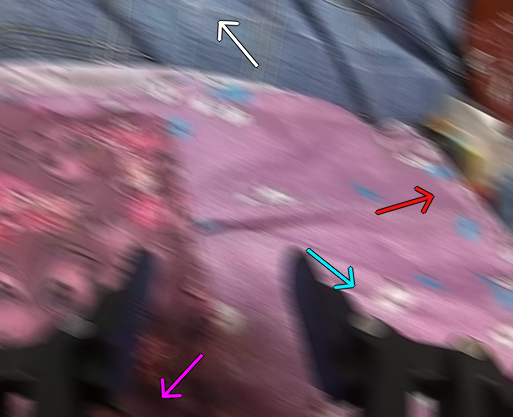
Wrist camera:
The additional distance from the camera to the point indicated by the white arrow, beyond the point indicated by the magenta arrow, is 7.4 inches.
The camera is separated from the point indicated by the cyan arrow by 9.2 inches.
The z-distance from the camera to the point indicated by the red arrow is 14.2 inches.
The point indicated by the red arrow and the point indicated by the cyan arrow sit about 7.5 inches from each other.
